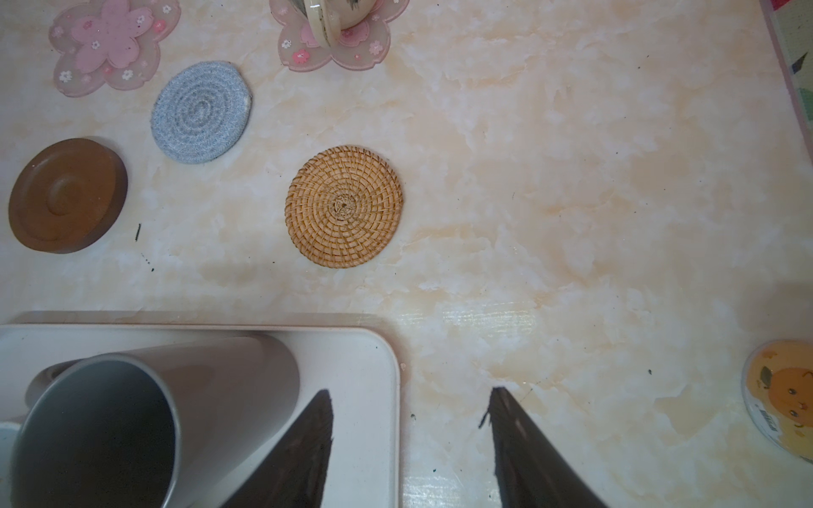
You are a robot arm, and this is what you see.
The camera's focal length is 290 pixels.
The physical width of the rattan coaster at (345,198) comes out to 0.106 m.
